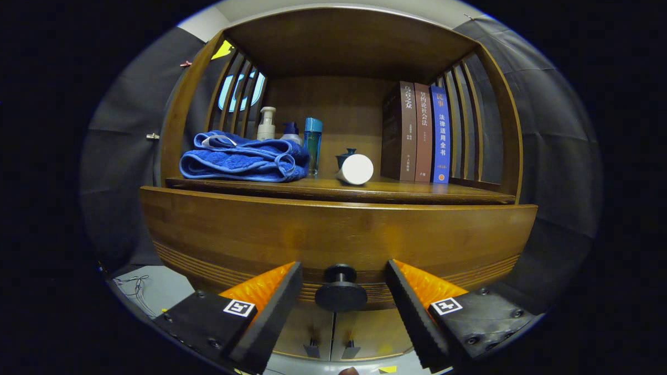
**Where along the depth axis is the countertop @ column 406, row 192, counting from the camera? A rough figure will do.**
It's 0.17 metres away.

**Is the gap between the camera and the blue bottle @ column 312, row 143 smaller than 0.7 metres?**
yep

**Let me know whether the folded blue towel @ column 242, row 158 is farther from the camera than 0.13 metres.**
yep

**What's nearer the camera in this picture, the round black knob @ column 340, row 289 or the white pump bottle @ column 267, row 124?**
the round black knob

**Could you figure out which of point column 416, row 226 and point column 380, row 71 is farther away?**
Looks like point column 380, row 71.

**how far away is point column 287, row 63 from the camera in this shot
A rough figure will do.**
0.39 metres, roughly.

